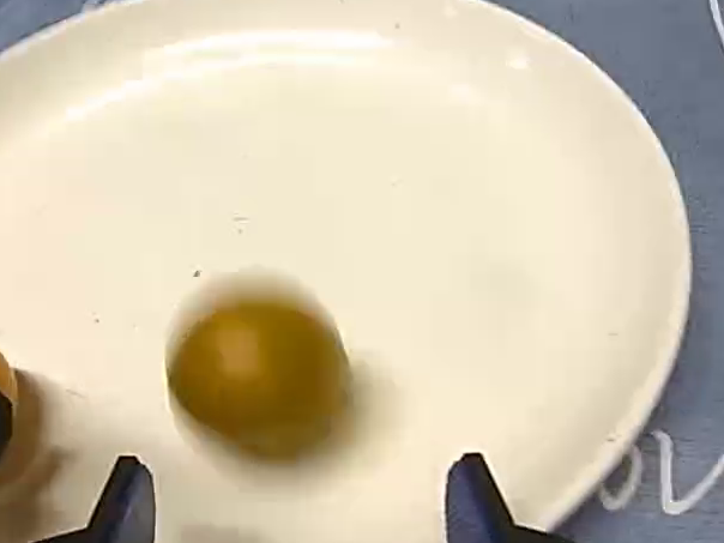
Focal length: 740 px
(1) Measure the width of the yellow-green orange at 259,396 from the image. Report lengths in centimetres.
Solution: roughly 4.1 centimetres
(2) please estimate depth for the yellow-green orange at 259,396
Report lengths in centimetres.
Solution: roughly 14.6 centimetres
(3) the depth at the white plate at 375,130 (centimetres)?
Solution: roughly 24.3 centimetres
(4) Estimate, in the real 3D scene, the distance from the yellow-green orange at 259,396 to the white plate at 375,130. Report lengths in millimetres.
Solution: roughly 127 millimetres
